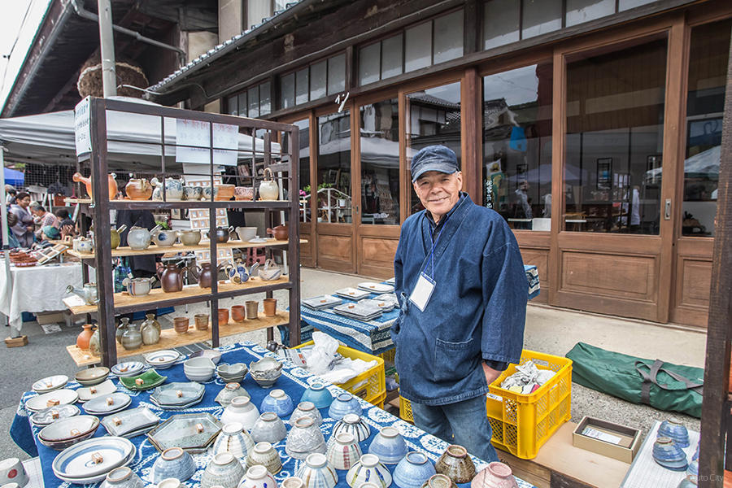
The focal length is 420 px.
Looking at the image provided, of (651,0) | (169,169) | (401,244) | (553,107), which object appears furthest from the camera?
(169,169)

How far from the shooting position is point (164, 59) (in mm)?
12008

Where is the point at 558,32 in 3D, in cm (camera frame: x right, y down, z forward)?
(206, -226, 450)

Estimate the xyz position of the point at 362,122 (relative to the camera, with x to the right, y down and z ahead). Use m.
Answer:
(-0.06, -2.00, 6.94)

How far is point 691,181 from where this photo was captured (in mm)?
4074

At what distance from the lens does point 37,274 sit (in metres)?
5.34

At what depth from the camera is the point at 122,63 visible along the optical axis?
12227 mm

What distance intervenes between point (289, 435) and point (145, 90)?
10875mm

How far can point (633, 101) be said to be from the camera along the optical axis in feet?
14.9

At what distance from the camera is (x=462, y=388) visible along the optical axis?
5.84ft

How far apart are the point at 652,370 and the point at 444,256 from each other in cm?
222

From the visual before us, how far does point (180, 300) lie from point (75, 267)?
133 inches

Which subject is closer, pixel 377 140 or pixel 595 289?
pixel 595 289

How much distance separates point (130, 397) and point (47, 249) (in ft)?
18.2

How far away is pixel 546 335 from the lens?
4.12m

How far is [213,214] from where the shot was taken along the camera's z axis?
3254mm

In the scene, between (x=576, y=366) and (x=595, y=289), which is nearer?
(x=576, y=366)

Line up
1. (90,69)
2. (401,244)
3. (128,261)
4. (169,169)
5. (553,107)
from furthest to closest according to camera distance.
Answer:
(90,69) → (169,169) → (128,261) → (553,107) → (401,244)

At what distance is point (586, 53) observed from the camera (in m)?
4.57

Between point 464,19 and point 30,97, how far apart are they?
56.9ft

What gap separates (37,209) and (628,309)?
46.5 ft

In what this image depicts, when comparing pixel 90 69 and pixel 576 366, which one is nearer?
pixel 576 366

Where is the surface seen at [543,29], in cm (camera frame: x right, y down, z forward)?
(198, -239, 470)
